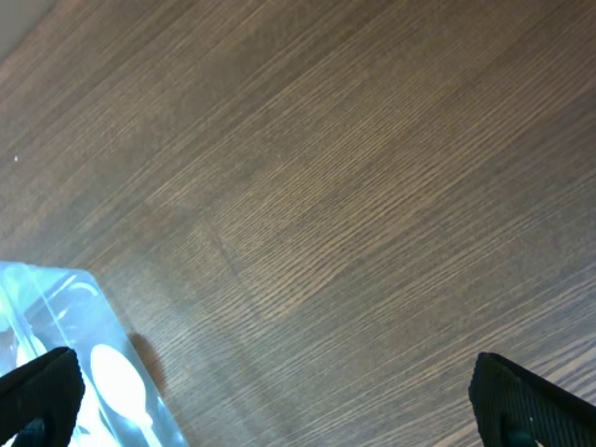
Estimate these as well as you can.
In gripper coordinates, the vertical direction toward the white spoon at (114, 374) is down.
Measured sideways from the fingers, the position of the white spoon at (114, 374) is 12.5 cm to the left.
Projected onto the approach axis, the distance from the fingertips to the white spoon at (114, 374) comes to 16.0 cm.
